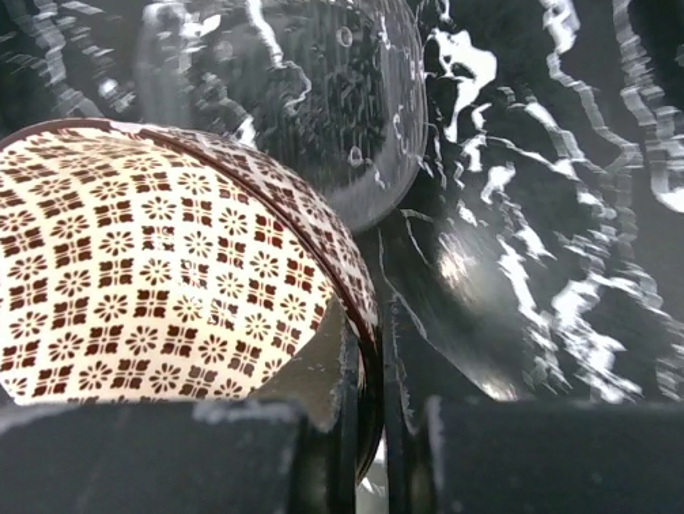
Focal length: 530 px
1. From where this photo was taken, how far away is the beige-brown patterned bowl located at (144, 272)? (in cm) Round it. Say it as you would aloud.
Eighteen centimetres
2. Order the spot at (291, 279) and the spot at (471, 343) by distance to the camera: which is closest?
The spot at (291, 279)
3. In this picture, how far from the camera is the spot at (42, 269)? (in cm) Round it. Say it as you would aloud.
Seventeen centimetres
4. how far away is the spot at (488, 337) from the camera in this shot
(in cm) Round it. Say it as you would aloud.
Twenty-nine centimetres
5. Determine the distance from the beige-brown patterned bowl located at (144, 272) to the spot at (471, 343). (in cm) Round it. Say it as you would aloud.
Eighteen centimetres
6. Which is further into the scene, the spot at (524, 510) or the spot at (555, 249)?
The spot at (555, 249)
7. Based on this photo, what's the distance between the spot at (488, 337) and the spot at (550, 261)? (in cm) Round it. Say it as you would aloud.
Five centimetres
